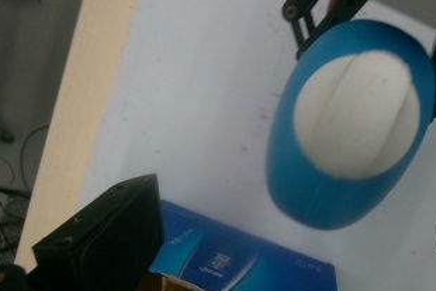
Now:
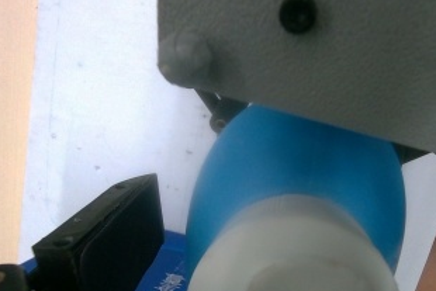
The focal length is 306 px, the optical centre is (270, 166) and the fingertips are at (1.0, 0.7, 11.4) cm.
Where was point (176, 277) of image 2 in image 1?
[225, 257]
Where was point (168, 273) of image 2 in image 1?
[217, 252]
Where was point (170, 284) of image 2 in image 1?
[221, 261]
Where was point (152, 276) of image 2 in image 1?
[204, 252]
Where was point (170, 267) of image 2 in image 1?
[219, 248]
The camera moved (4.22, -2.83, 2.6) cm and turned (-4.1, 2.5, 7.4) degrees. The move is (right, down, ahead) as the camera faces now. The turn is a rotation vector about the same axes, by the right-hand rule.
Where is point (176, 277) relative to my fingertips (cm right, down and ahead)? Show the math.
In image 1: (225, 257)
Lens distortion: small
With the camera's turn undone = (225, 257) rotated by (4.1, -2.5, -7.4) degrees = (223, 240)
Disparity in x = 223 − 176 = 47 px
Pixels from centre = 223 − 270 = -47 px
Depth = (focal length × move right − pixels from centre × move ahead) / disparity = (306 × 4.22 − (-47) × 2.6) / 47 = (1291.32 − (-122.2)) / 47 = 1413.52 / 47 = 30.1 cm
Right of the camera = (x − centre x) × depth / focal length = (176 − 270) × 30.1 / 306 = -9.2 cm
Down from the camera = (y − centre y) × depth / focal length = (277 − 166) × 30.1 / 306 = 10.9 cm
Offset = (right, down, depth) − fingertips = (-9.2, 10.9, 30.1) − (1.0, 0.7, 11.4) = (-10.2, 10.2, 18.7) cm
Between the fingers? no
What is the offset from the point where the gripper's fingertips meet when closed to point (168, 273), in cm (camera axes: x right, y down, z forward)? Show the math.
In image 1: (217, 252)
Lens distortion: small
With the camera's turn undone = (217, 252) rotated by (4.1, -2.5, -7.4) degrees = (214, 236)
Disparity in x = 214 − 168 = 46 px
Pixels from centre = 214 − 270 = -56 px
Depth = (focal length × move right − pixels from centre × move ahead) / disparity = (306 × 4.22 − (-56) × 2.6) / 46 = (1291.32 − (-145.6)) / 46 = 1436.92 / 46 = 31.2 cm
Right of the camera = (x − centre x) × depth / focal length = (168 − 270) × 31.2 / 306 = -10.4 cm
Down from the camera = (y − centre y) × depth / focal length = (273 − 166) × 31.2 / 306 = 10.9 cm
Offset = (right, down, depth) − fingertips = (-10.4, 10.9, 31.2) − (1.0, 0.7, 11.4) = (-11.4, 10.2, 19.8) cm
Between the fingers? no
